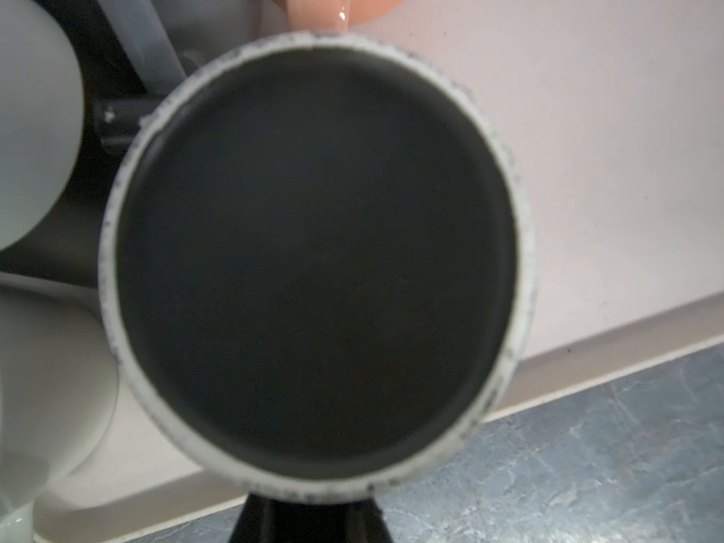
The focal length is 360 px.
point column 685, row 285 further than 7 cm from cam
yes
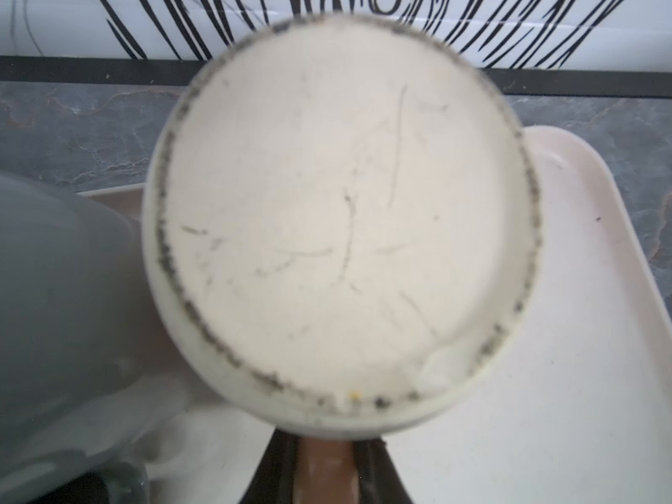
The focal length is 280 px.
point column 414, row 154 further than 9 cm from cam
no
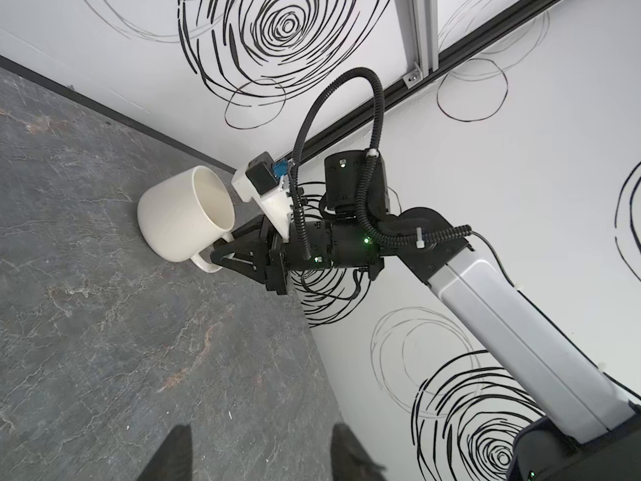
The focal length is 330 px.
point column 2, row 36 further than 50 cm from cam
no
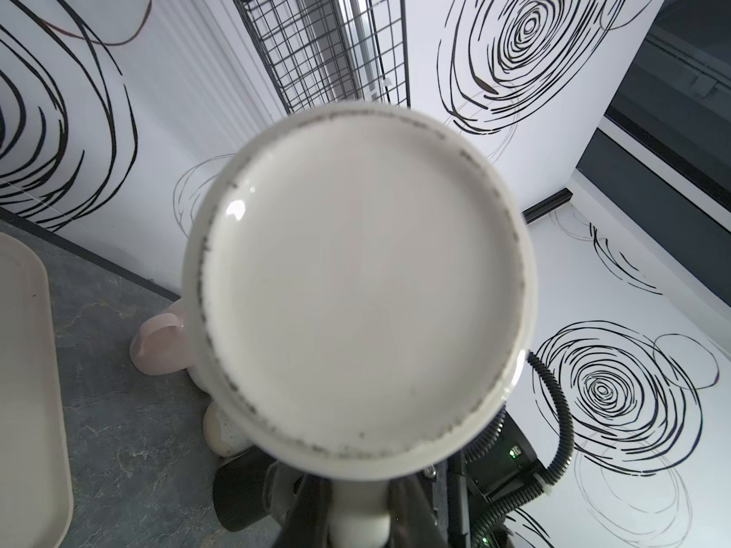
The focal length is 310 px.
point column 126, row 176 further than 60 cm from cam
no
